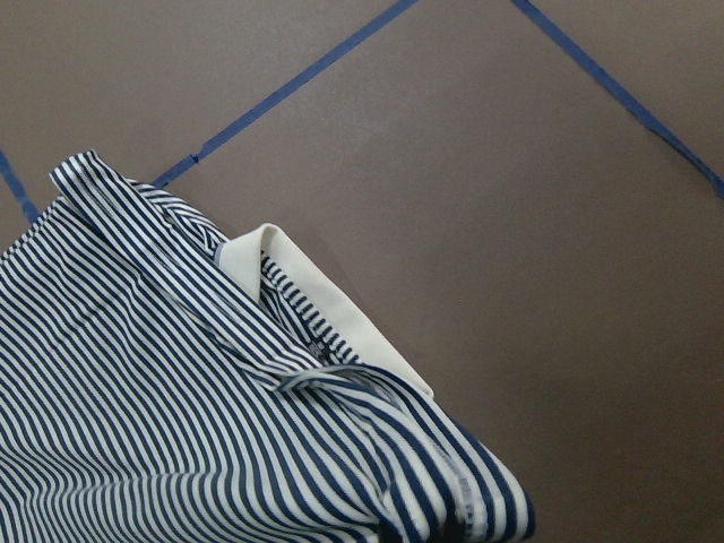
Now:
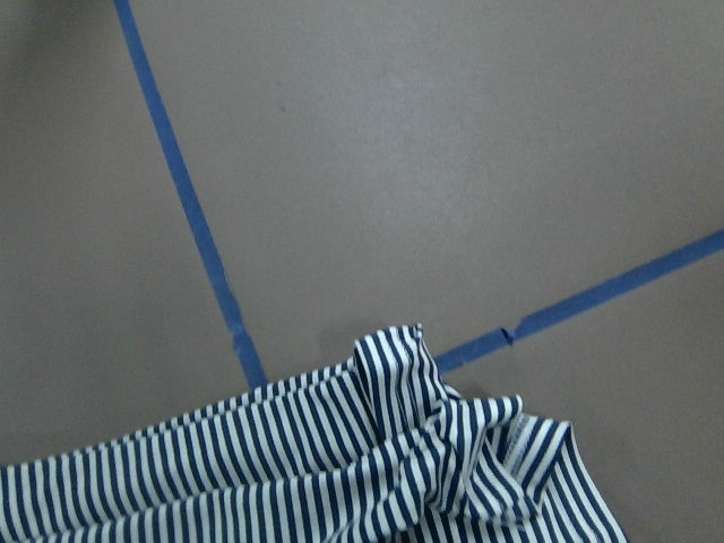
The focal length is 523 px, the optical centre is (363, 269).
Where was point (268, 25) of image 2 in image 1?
out of view
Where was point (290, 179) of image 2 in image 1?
[44, 94]
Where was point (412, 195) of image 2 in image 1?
[127, 82]
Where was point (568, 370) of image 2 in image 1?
[234, 169]
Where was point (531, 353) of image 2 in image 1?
[210, 165]
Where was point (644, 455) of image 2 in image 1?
[282, 207]
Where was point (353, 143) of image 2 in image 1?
[84, 57]
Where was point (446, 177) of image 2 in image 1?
[148, 64]
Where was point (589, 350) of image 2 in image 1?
[247, 153]
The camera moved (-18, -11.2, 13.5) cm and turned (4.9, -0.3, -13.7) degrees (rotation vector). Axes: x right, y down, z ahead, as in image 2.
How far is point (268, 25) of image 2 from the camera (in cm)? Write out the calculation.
In image 1: out of view, so can't triangulate
Depth ~ 35.4 cm
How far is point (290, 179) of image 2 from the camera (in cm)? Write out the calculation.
In image 1: (44, 94)
Lens distortion: small
With the camera's turn undone = (44, 94) rotated by (-4.9, 0.3, 13.7) degrees = (101, 75)
Parallax in x = 101 - 290 = -189 px
Pixels from centre = 101 - 363 = -262 px
Depth = (focal length * move right - pixels from centre * move ahead) / parallax = (523 * (-18) - (-262) * 13.5) / (-189) = (-9414 - (-3537)) / (-189) = -5877 / (-189) = 31.1 cm
